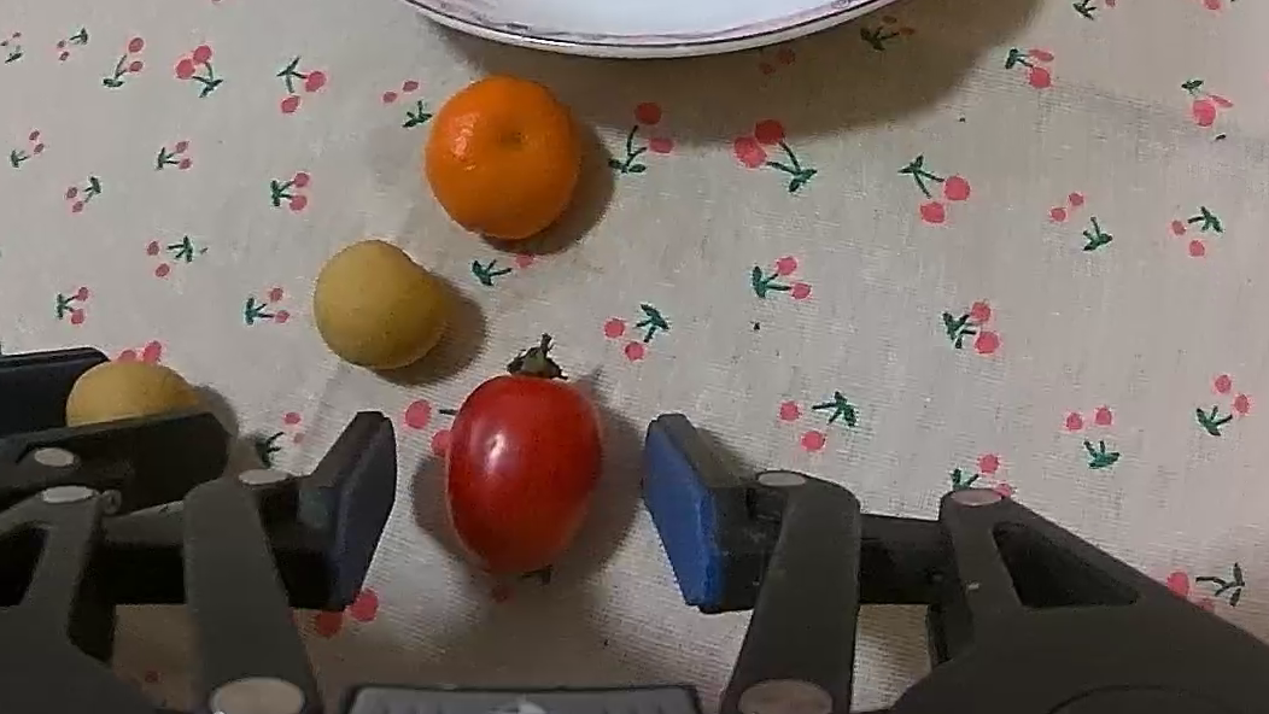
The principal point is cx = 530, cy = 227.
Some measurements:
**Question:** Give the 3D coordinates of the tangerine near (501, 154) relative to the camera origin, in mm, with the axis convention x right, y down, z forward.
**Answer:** (-4, -15, 183)

